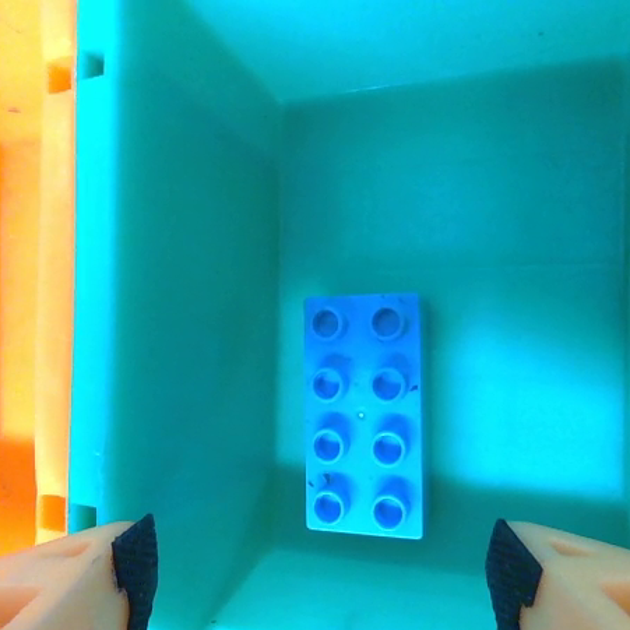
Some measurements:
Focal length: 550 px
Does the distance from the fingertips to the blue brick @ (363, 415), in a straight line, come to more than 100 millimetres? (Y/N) N
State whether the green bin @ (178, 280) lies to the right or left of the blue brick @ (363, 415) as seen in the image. left
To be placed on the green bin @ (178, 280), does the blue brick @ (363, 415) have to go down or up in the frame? up
